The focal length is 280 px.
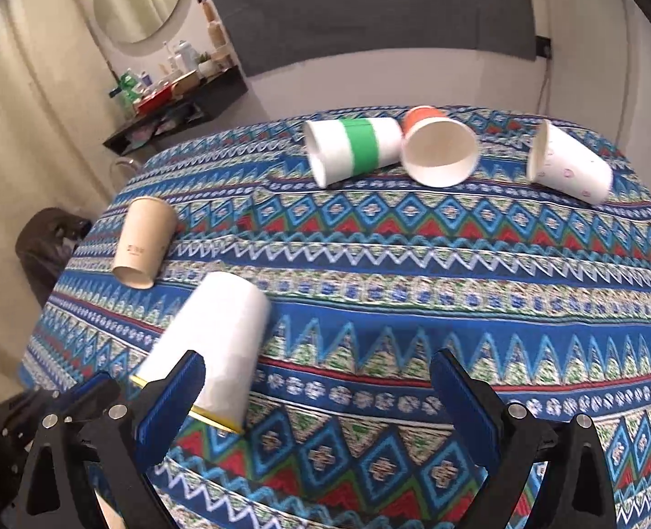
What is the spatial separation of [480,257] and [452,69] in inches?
38.00

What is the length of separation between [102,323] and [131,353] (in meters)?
0.084

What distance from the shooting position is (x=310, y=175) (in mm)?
316

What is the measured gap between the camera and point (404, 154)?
24.0 cm

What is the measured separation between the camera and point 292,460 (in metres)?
0.140

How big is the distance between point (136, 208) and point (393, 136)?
0.284 meters

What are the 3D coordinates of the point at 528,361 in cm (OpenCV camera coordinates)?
(13.5, 6.2, 14.1)

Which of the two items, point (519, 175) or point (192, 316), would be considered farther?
point (519, 175)

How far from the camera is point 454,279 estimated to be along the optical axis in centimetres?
19.3

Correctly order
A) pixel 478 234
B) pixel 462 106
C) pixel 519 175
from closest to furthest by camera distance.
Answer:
pixel 478 234
pixel 519 175
pixel 462 106

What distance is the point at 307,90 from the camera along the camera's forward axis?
0.967 m

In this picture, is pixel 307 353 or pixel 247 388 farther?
pixel 307 353

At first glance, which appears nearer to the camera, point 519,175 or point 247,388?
point 247,388

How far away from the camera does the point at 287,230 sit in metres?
0.265

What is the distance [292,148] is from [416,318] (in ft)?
0.936

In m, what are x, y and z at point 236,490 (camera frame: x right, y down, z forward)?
(-0.055, 0.144, 0.129)

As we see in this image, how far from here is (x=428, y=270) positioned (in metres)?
0.202

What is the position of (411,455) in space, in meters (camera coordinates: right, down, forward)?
(0.051, 0.109, 0.128)

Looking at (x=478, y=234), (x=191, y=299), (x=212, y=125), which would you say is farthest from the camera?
(x=212, y=125)

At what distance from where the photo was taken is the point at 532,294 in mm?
168

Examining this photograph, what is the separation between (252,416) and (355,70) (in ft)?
3.591

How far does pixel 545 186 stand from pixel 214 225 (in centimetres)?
37.9

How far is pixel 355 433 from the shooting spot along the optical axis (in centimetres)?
14.4
